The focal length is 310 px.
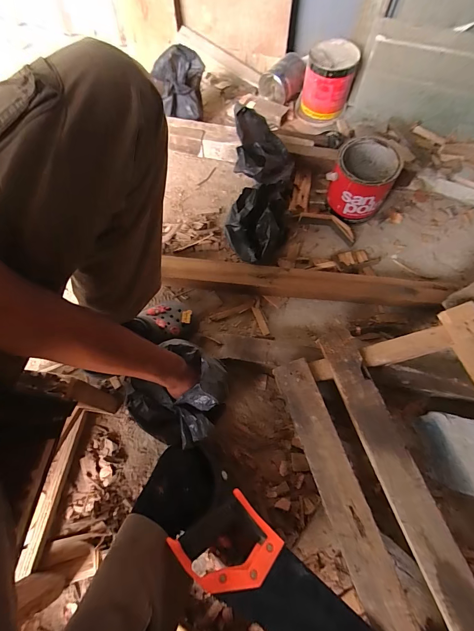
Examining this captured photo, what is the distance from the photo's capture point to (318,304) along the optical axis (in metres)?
0.763

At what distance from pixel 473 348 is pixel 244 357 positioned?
408 mm

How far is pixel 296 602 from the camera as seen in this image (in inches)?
16.36

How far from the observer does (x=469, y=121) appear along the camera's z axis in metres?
0.959

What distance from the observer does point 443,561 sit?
0.433 metres

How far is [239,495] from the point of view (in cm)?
48.3

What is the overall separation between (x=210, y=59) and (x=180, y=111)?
314 mm

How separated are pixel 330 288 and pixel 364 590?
0.537 m

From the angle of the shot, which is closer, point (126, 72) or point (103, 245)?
point (126, 72)

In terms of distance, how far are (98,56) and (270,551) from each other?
2.024ft

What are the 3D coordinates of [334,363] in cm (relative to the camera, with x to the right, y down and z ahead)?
(17.5, 8.6, 55.9)

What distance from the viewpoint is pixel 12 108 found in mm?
261

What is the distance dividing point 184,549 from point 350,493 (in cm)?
25.8

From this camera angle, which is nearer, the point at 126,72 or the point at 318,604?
the point at 126,72

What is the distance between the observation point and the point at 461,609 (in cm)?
41.1

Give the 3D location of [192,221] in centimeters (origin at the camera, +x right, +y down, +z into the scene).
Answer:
(-12.3, -25.8, 85.3)

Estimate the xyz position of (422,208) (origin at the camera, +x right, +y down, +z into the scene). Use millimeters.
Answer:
(535, -309, 899)

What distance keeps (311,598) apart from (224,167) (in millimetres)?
1008

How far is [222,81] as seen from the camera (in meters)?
1.148

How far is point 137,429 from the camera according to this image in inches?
24.94

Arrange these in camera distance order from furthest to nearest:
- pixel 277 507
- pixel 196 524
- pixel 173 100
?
pixel 173 100 > pixel 277 507 > pixel 196 524

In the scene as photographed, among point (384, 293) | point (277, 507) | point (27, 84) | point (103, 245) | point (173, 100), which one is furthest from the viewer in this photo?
point (173, 100)

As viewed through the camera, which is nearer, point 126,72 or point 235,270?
point 126,72
